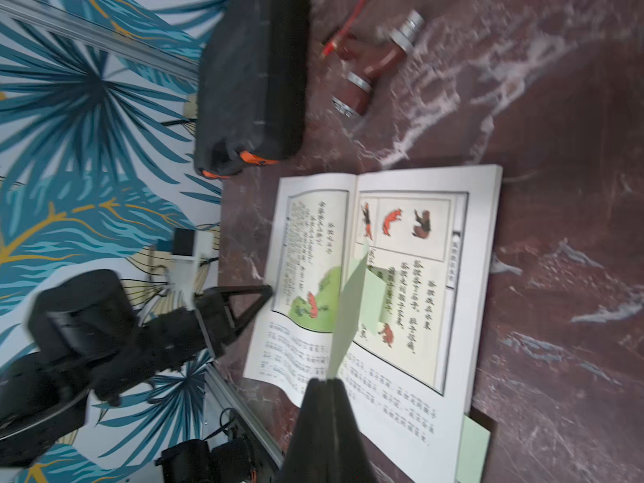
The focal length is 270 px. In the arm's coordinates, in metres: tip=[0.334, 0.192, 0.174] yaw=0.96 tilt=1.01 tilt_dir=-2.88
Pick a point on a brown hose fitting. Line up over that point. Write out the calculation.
Brown hose fitting: pixel (374, 59)
Going straight down, the gripper lands at: (501, 328)
Gap right in the image ≈ -0.092 m
Gap up in the image ≈ 0.242 m
Image right, in the arm's axes = (cos(yaw), sin(yaw)) = (cos(0.96), sin(0.96)) = (0.574, 0.819)
Image up, in the arm's axes = (-sin(yaw), cos(yaw)) = (-0.819, 0.574)
Move = gap right * image right + gap up * image up = -0.092 * (0.574, 0.819) + 0.242 * (-0.819, 0.574) = (-0.251, 0.064) m
Target = tip + move = (0.334, 0.192) + (-0.251, 0.064) = (0.083, 0.256) m
Length of the move = sqrt((-0.251)^2 + 0.064^2) = 0.259 m
Lined up before the move (within 0.02 m)? 0.259 >= 0.02, so no
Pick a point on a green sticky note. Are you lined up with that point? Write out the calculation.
Green sticky note: pixel (473, 441)
Going straight down, the gripper lands at: (501, 328)
Gap right in the image ≈ -0.024 m
Gap up in the image ≈ -0.085 m
Image right, in the arm's axes = (cos(yaw), sin(yaw)) = (cos(0.96), sin(0.96)) = (0.574, 0.819)
Image up, in the arm's axes = (-sin(yaw), cos(yaw)) = (-0.819, 0.574)
Move = gap right * image right + gap up * image up = -0.024 * (0.574, 0.819) + (-0.085) * (-0.819, 0.574) = (0.056, -0.068) m
Target = tip + move = (0.334, 0.192) + (0.056, -0.068) = (0.390, 0.124) m
Length of the move = sqrt(0.056^2 + (-0.068)^2) = 0.088 m
Lined up (within 0.02 m)? 0.088 >= 0.02, so no
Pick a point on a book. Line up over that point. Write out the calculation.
Book: pixel (420, 215)
Going straight down, the gripper lands at: (501, 328)
Gap right in the image ≈ -0.062 m
Gap up in the image ≈ 0.088 m
Image right, in the arm's axes = (cos(yaw), sin(yaw)) = (cos(0.96), sin(0.96)) = (0.574, 0.819)
Image up, in the arm's axes = (-sin(yaw), cos(yaw)) = (-0.819, 0.574)
Move = gap right * image right + gap up * image up = -0.062 * (0.574, 0.819) + 0.088 * (-0.819, 0.574) = (-0.108, 0.000) m
Target = tip + move = (0.334, 0.192) + (-0.108, 0.000) = (0.226, 0.192) m
Length of the move = sqrt((-0.108)^2 + 0.000^2) = 0.108 m
Lined up before the move (within 0.02 m)? 0.108 >= 0.02, so no
